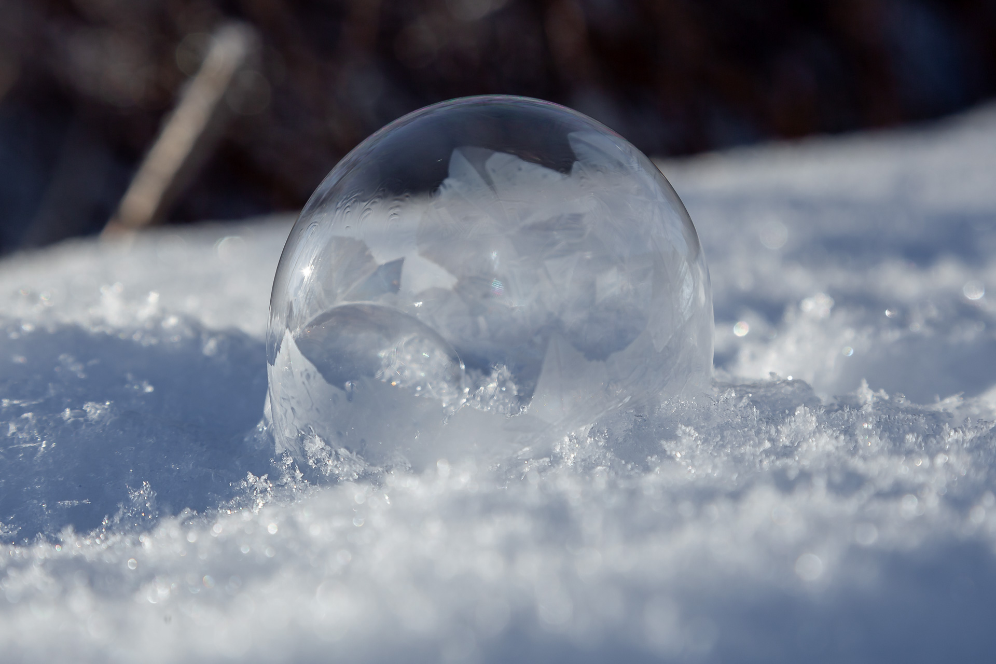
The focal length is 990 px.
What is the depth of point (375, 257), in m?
0.11
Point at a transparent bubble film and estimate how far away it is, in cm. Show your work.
Pixel: (482, 291)
Endpoints: (267, 356), (691, 225)
Span in pixels = sqrt((691 - 267)^2 + (356 - 225)^2) = 444 px
Real span: about 4.9 cm
Distance = focal length * real span / span in pixels = 990 * 4.9 / 444 = 10.9 cm
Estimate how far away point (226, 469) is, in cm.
10.9
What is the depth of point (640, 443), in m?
0.10
